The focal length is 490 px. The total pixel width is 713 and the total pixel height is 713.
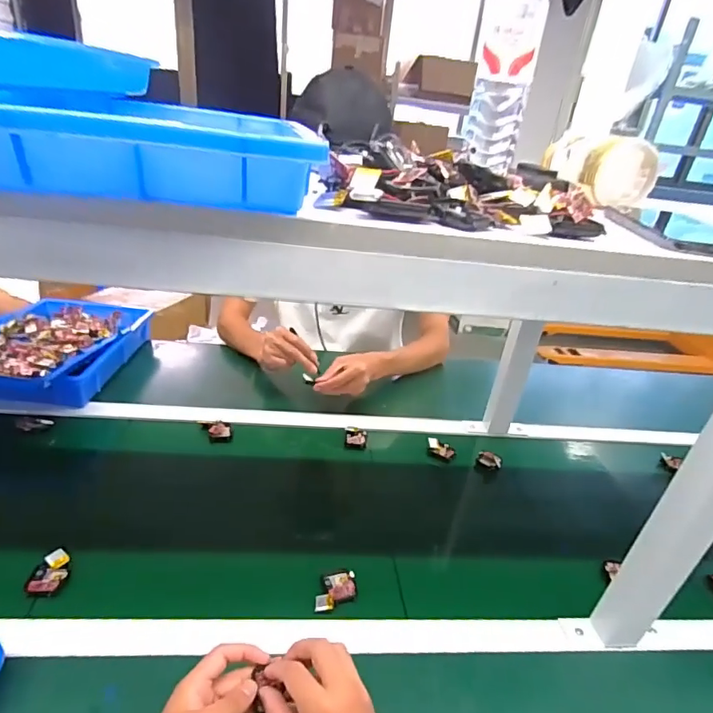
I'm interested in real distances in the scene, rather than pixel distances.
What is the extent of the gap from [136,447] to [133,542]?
0.146 meters

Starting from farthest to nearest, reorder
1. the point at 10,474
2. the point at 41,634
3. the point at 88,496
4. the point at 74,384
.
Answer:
the point at 10,474 > the point at 74,384 > the point at 88,496 > the point at 41,634

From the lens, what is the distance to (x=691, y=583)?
2.026 ft

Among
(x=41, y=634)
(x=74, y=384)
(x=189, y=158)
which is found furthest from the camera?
(x=74, y=384)

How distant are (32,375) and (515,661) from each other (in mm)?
740

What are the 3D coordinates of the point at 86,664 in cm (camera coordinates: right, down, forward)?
(-26.4, 30.2, 43.4)

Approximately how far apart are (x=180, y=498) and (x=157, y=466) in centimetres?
6.3

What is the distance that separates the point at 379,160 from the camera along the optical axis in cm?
41.8

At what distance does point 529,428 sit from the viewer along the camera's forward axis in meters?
0.914

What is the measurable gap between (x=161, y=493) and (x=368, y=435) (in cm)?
34.7

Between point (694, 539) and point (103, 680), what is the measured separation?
1.924 feet

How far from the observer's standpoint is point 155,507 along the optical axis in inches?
29.11

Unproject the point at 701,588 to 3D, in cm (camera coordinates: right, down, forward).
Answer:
(45.4, 30.9, 60.4)

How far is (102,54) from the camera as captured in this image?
0.492 m

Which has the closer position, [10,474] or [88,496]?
[88,496]

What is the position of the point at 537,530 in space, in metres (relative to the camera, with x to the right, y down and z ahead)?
(0.272, 0.266, 0.704)

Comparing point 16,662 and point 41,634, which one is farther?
point 41,634

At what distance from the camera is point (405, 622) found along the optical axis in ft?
1.676

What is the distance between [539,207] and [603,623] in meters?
0.448

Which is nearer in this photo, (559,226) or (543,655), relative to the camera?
(559,226)

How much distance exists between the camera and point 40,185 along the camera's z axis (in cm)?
30.2

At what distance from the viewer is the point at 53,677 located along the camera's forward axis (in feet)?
1.356

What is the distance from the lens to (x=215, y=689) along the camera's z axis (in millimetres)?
376
